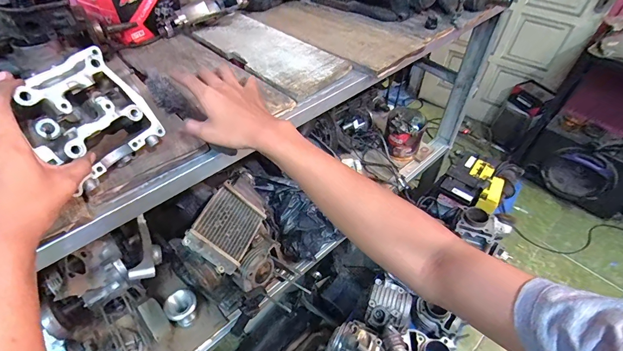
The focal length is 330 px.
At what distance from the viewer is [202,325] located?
2.890 ft

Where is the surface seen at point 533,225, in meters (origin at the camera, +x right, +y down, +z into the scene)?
(1.105, 0.250, 1.643)

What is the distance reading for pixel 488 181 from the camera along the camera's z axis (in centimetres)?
109.0

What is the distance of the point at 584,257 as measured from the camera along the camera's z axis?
1.527m

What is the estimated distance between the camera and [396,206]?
0.363m

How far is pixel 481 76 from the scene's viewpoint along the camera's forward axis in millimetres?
1914

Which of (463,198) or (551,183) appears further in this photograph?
(551,183)

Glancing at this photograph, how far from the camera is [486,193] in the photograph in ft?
3.461

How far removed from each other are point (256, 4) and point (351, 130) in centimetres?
57.2

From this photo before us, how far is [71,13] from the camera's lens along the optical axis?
1.821ft

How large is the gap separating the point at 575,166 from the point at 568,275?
0.513m

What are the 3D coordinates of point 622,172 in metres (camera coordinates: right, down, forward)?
(1.403, -0.013, 1.492)

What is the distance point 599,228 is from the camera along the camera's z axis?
5.202ft

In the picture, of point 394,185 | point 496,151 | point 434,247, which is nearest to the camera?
point 434,247

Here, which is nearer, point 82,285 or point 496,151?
point 82,285

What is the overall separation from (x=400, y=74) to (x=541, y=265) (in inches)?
48.73

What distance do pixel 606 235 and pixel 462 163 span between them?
973 mm

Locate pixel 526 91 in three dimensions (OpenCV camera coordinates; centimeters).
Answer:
(120.2, -47.0, 185.1)

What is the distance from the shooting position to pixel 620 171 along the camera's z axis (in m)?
1.496

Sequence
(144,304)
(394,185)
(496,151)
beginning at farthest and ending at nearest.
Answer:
1. (496,151)
2. (394,185)
3. (144,304)

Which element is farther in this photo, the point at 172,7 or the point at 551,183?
the point at 551,183

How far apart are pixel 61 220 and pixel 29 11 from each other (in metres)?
0.361

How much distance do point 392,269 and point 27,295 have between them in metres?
0.329
